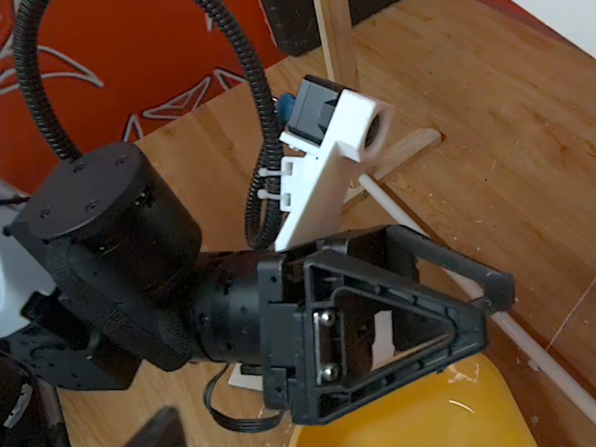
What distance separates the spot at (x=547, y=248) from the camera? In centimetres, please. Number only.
52.7
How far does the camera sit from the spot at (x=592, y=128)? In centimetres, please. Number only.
59.7
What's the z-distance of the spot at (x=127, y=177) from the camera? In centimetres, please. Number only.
30.0
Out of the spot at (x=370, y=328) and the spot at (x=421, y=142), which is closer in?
spot at (x=370, y=328)
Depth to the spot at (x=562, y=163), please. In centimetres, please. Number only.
58.1
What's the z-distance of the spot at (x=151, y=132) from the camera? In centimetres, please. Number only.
88.2
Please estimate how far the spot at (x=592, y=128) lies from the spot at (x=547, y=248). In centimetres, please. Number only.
17.7
